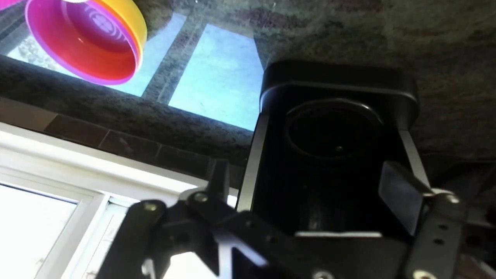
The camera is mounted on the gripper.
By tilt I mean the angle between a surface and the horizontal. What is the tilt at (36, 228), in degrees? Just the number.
90

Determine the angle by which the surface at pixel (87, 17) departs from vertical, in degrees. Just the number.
84

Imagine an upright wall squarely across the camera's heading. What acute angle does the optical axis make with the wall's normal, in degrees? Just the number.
37

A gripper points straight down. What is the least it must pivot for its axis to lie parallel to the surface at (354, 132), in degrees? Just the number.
84

